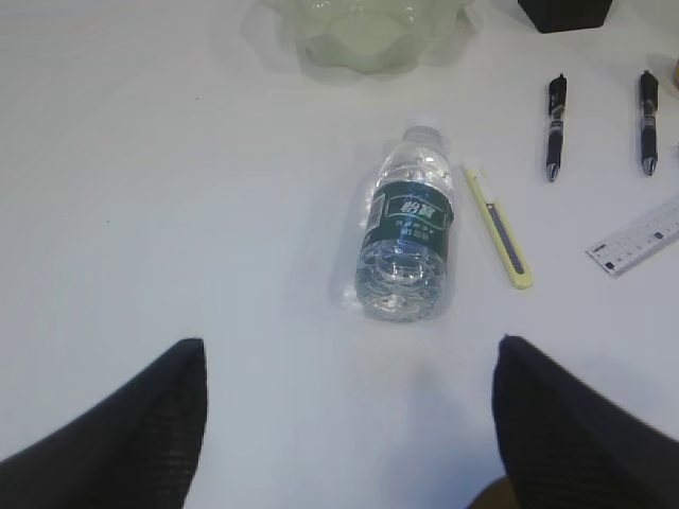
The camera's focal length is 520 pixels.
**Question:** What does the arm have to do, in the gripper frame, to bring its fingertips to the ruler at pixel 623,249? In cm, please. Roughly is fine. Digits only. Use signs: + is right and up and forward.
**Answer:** (21, -8, 27)

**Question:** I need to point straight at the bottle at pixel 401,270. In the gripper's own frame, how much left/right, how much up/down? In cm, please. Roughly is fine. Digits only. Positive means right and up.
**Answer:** (4, -7)

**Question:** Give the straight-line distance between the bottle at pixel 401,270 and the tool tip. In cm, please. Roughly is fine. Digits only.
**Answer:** 22

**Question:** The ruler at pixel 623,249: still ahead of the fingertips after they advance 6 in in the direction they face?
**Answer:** Yes.

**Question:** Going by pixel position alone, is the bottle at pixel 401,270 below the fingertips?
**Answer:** No.

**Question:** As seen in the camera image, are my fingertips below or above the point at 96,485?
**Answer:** Above.

